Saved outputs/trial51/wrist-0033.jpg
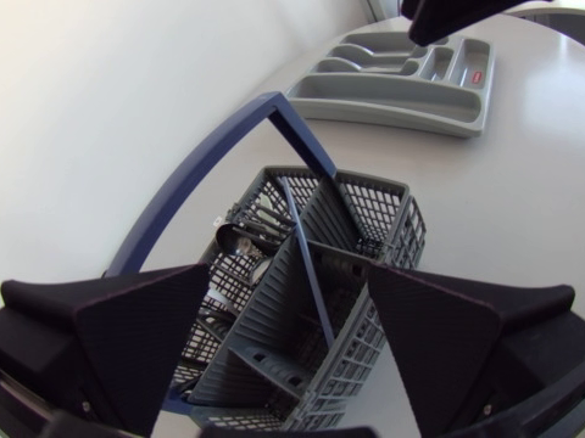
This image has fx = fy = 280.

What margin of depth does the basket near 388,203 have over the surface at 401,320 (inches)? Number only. 5.3
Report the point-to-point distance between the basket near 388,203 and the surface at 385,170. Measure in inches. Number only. 6.2
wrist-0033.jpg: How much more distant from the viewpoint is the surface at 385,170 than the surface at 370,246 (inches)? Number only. 2.5
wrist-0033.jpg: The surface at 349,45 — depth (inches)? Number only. 20.0
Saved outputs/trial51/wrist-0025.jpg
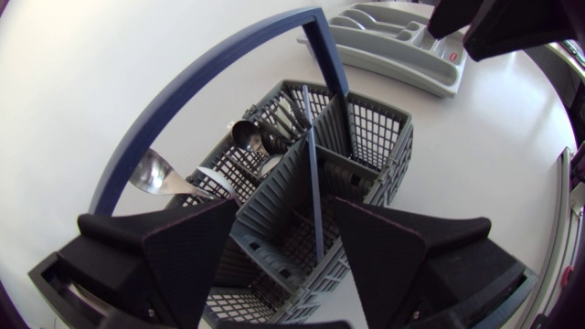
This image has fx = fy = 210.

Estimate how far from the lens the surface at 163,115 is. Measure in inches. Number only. 3.1
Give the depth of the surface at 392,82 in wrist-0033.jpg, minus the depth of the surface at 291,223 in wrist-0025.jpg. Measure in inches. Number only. 7.1
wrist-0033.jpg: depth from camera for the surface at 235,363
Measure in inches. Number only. 7.4
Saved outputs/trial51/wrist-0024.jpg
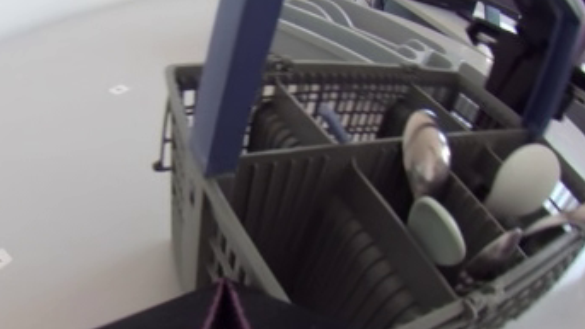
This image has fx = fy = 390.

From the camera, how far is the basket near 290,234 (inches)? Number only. 6.9
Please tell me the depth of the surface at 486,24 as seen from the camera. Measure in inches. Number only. 11.8
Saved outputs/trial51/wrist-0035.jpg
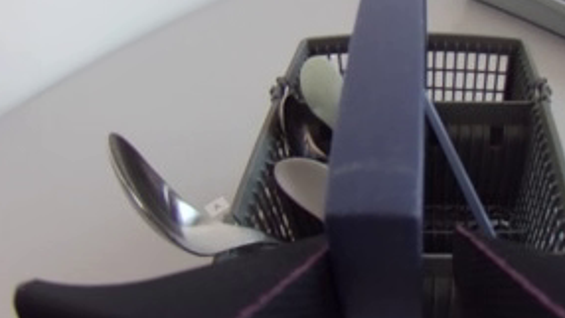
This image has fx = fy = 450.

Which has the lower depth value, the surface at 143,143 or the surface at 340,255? surface at 340,255
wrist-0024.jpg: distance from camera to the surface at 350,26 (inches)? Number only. 25.2
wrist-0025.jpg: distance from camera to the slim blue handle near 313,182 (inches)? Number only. 6.6
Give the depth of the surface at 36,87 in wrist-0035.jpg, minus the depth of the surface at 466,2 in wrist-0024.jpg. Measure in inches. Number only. -30.9
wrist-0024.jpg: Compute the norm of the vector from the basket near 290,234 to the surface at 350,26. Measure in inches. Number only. 21.6
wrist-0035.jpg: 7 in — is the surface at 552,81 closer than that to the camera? no
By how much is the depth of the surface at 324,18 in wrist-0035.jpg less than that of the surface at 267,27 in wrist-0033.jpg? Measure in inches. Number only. 4.8
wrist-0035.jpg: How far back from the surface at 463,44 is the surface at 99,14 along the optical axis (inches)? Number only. 11.7
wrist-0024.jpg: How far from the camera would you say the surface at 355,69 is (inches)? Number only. 8.8
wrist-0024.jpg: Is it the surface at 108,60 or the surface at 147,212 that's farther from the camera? surface at 108,60
